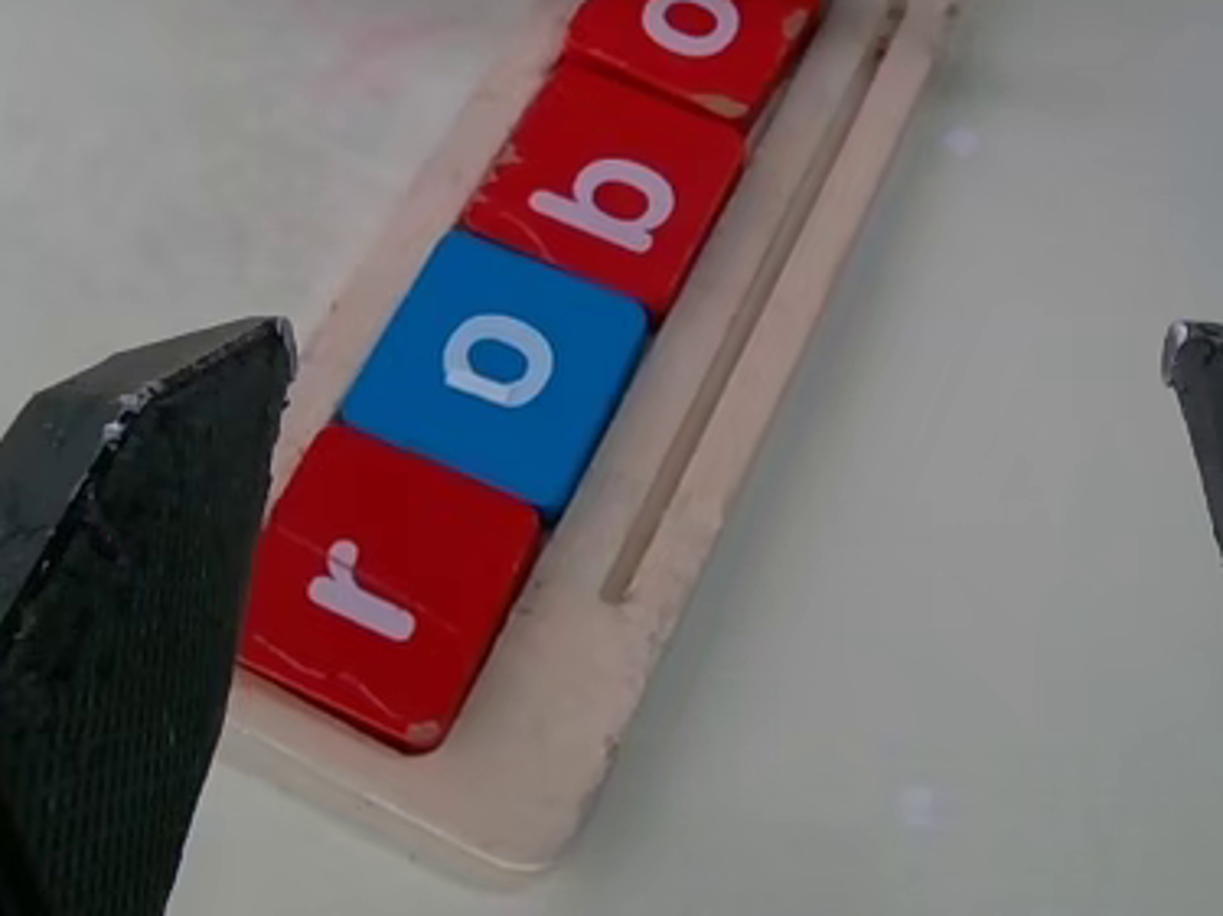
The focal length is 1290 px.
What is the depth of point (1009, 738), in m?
0.157
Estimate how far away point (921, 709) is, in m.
0.158
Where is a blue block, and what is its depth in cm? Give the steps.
Position in the image: (497, 376)
Edge pixels: (395, 317), (610, 418)
Apparent size = √((610 − 395)² + (418 − 317)²) = 238 px
Real size ≈ 3.1 cm
Distance = focal length × real size / apparent size = 1290 × 3.1 / 238 = 16.8 cm
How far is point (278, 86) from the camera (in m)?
0.199
